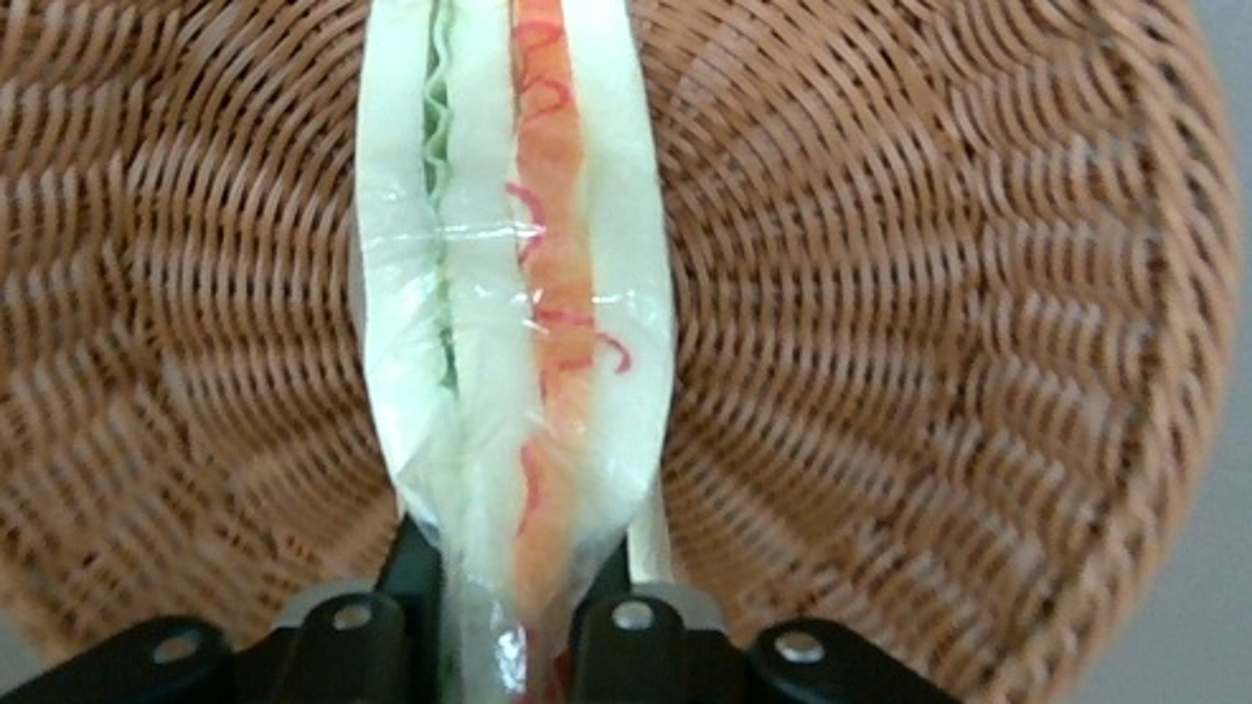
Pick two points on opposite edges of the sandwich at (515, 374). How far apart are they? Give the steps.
Real size ≈ 4.6 cm
Edges: (367, 386), (674, 363)
Size in pixels = sqrt((674 - 367)^2 + (386 - 363)^2) = 308 px
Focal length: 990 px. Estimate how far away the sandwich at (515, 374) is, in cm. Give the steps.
Depth = focal length * real size / size in pixels = 990 * 4.6 / 308 = 14.8 cm
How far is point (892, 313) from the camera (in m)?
0.248
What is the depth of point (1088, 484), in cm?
22.0
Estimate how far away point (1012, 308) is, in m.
0.240
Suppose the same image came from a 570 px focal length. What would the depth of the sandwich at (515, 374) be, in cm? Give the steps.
Depth = focal length * real size / size in pixels = 570 * 4.6 / 308 = 8.5 cm
